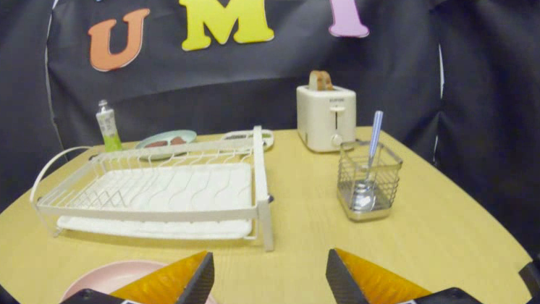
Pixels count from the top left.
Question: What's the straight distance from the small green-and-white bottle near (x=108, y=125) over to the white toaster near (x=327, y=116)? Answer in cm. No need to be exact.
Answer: 64

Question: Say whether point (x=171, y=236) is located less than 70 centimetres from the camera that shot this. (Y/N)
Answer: Y

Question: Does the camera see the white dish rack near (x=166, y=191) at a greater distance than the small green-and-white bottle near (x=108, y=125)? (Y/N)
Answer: N

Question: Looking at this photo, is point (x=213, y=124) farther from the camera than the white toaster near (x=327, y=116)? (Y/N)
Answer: Y

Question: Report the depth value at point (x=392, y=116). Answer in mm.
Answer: 839

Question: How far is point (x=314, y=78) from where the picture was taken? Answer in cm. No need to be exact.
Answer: 61

